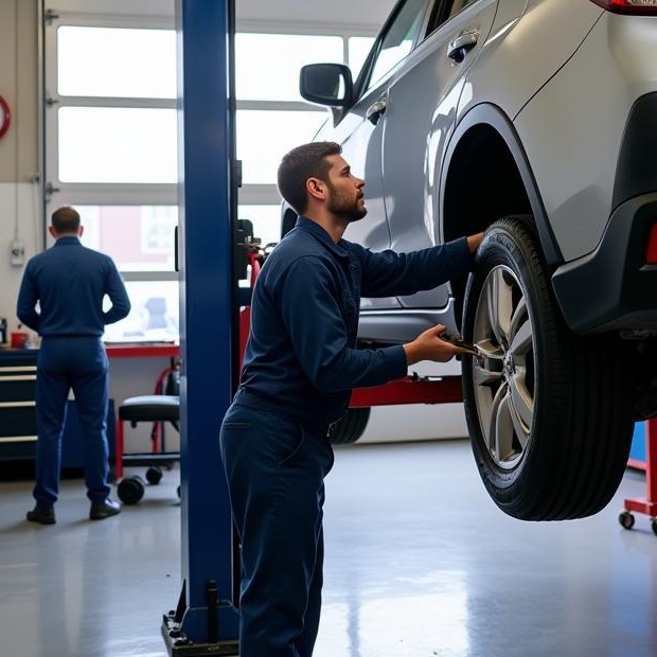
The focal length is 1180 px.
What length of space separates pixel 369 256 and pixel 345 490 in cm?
472

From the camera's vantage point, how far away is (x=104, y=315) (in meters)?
6.95

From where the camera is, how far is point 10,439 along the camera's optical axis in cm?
811

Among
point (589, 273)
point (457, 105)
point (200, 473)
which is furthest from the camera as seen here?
point (200, 473)

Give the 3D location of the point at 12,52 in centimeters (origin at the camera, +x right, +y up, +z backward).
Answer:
(-248, 217, -935)

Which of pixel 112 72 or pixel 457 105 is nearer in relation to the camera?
pixel 457 105

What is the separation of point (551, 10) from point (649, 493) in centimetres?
438

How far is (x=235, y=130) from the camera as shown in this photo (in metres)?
4.19

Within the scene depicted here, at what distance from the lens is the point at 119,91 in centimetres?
959

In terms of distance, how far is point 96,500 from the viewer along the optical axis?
691 centimetres

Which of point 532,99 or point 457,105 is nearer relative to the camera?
point 532,99

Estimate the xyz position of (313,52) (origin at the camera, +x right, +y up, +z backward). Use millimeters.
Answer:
(-132, 2359, -10053)

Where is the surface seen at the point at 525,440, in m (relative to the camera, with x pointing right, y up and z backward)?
(0.42, -0.24, -2.52)

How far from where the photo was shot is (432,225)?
3.05m

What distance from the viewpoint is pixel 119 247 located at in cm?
968

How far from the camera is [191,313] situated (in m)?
4.14

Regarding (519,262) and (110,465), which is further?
(110,465)

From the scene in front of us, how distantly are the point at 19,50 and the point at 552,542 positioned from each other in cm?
593

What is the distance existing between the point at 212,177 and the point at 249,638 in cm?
176

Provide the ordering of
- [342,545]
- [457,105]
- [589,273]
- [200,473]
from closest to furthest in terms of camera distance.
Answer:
[589,273], [457,105], [200,473], [342,545]

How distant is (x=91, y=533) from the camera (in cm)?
643

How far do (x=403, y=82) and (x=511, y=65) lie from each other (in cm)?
97

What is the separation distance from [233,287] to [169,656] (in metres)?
1.29
